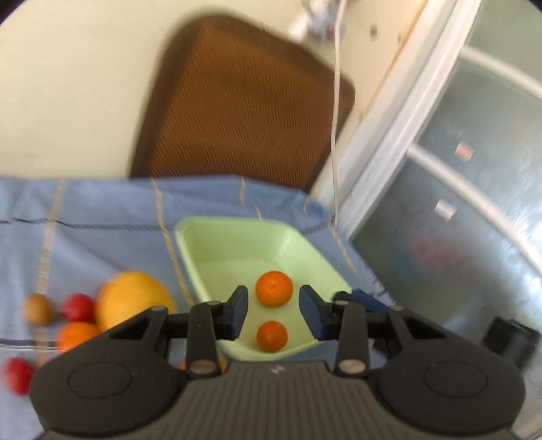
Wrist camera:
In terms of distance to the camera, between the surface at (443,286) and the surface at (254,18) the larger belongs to the surface at (443,286).
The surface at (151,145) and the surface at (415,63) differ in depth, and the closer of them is the surface at (151,145).
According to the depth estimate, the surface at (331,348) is 10.4 inches from the camera.
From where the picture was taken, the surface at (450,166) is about 15.2 inches away.
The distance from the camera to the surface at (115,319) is 5.4 inches.
